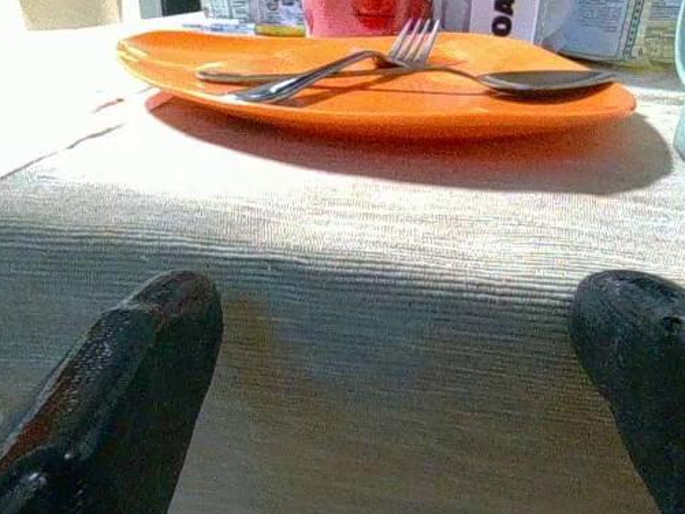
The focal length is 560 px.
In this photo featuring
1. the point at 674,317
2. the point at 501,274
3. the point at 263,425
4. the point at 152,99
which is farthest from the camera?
the point at 152,99

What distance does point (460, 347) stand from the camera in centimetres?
10.9

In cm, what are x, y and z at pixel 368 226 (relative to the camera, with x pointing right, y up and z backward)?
(0.6, 0.7, -12.5)

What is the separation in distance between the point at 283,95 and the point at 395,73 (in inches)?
3.88

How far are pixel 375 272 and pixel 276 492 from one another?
0.069 metres

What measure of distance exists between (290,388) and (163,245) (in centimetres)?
4.1

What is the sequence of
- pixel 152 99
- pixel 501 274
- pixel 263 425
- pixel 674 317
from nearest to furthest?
pixel 674 317
pixel 501 274
pixel 263 425
pixel 152 99

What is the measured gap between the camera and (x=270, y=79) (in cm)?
24.3

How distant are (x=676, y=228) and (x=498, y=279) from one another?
5.5cm

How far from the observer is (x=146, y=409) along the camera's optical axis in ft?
0.232

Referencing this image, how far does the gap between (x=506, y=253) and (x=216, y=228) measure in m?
0.062

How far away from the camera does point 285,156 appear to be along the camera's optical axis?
17.0 cm

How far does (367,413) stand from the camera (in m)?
0.122

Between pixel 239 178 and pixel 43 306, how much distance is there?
0.187 ft

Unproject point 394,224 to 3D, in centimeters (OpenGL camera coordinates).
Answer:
(1.2, 0.7, -12.6)

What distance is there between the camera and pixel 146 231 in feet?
0.400

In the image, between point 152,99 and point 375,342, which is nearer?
point 375,342

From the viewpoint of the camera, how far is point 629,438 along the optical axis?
0.084 meters

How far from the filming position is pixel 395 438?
0.124m

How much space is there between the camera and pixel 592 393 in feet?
0.348

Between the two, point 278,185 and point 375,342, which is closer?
point 375,342

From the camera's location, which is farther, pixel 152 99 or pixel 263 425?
pixel 152 99

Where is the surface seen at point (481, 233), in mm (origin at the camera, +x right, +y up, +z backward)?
(31, 5, -124)
